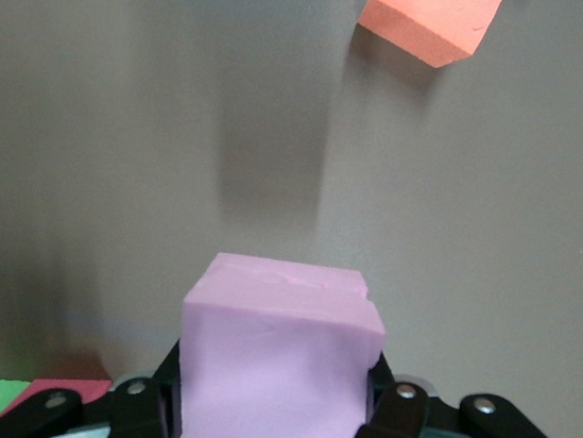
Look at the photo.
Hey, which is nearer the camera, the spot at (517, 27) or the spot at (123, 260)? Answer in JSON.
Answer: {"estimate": "spot at (517, 27)"}
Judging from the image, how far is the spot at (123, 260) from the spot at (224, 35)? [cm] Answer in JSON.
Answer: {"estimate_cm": 17}
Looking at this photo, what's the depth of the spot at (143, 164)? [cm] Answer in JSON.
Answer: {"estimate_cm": 28}
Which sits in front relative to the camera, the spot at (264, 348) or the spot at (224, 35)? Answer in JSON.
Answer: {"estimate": "spot at (264, 348)"}
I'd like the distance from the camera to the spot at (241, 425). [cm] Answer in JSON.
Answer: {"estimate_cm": 13}
